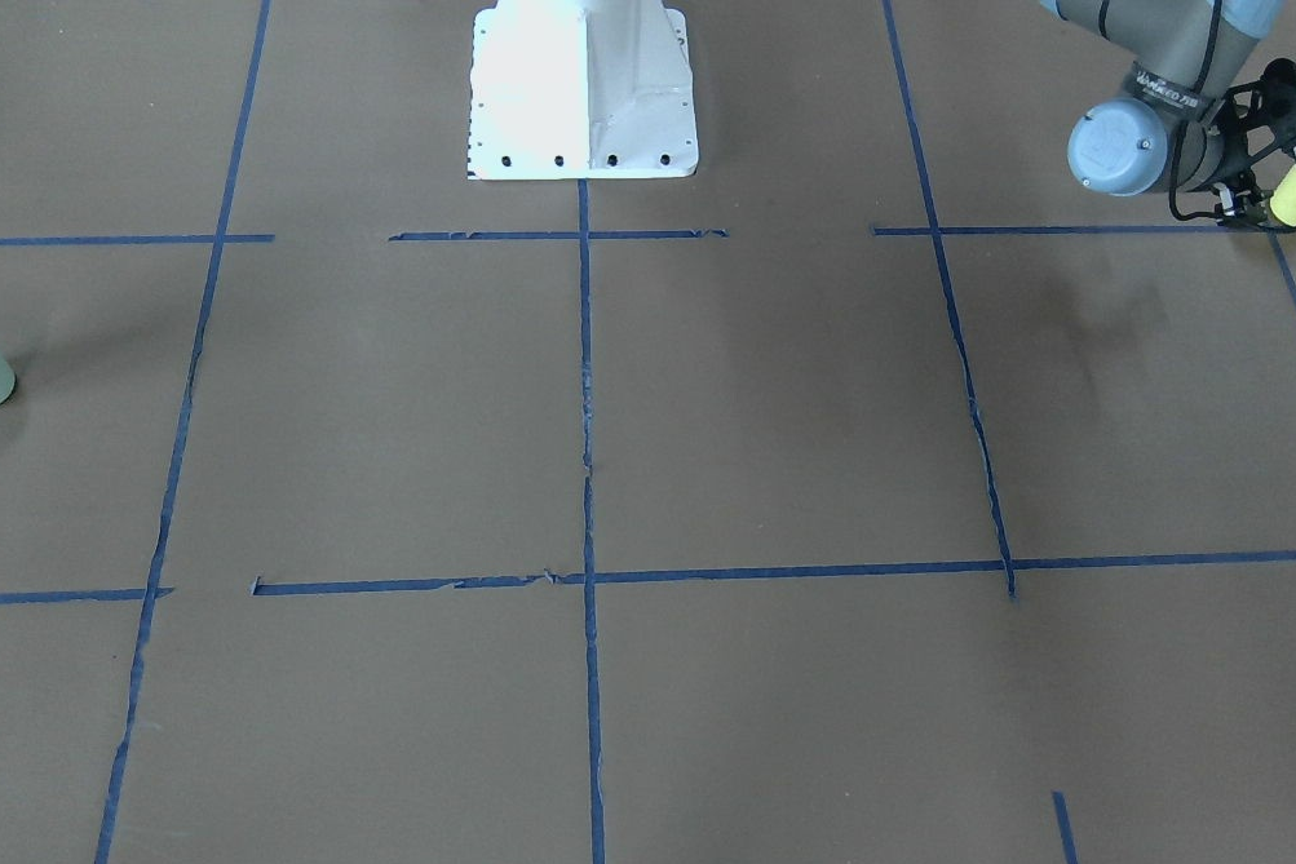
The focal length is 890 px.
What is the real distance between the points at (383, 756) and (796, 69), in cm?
92.7
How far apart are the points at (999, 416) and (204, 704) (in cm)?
80.8
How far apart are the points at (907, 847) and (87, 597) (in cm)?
75.7
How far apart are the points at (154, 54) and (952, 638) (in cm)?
113.0
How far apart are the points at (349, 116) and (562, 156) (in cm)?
26.4
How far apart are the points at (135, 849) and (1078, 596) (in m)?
0.857
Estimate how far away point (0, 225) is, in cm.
96.7
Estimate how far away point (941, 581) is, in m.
0.848
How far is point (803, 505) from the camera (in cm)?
87.9
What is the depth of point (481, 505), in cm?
86.1
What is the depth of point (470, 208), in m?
1.009
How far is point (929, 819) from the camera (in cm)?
76.1
